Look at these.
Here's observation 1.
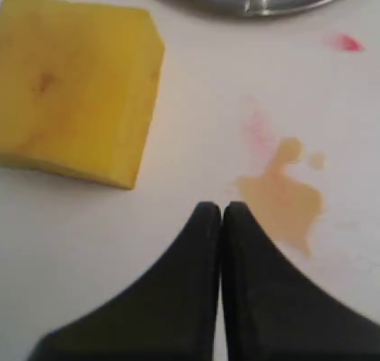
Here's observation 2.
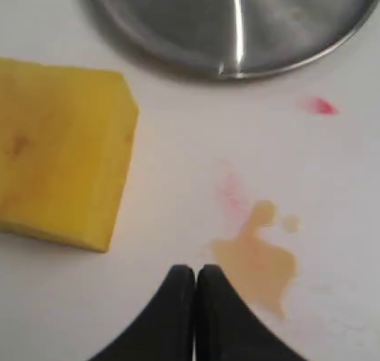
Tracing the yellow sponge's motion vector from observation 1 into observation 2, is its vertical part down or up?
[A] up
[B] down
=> B
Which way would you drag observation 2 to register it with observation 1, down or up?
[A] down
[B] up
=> B
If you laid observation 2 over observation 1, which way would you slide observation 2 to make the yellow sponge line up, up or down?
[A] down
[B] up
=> B
